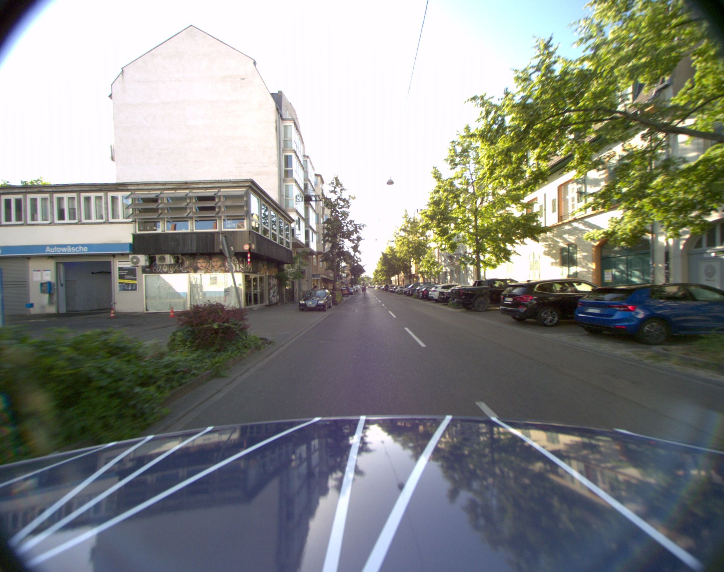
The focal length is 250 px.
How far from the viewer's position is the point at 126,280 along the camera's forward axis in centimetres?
1433

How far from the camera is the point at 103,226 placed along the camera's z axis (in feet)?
45.3

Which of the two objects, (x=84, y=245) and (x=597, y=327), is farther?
(x=84, y=245)

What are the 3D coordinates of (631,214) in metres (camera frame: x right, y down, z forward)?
(7.19, -1.98, 6.83)

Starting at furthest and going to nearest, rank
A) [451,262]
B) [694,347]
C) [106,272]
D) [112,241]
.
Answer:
[451,262], [106,272], [112,241], [694,347]

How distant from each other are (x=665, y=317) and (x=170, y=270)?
20.1 m

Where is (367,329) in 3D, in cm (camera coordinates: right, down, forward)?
(15, 157, 973)

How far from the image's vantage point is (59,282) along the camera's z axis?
14447 mm

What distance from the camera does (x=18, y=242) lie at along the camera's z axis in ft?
45.5

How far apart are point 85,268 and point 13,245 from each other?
2995 millimetres

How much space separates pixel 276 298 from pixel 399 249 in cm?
2618

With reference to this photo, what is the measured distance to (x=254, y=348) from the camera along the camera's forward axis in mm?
6324

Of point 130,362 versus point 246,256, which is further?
point 246,256

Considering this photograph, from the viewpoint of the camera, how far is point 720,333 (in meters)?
5.81

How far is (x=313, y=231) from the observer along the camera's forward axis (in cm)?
3109

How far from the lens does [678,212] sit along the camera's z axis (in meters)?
7.28

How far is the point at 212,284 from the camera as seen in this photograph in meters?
15.1

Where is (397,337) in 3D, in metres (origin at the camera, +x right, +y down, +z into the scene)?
(1.11, 1.57, 8.23)

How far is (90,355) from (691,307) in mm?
11113

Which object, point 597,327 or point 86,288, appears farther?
point 86,288

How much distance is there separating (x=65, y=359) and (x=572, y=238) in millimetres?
20537

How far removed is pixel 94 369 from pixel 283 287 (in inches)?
788

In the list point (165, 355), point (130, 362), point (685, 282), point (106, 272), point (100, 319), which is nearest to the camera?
point (130, 362)
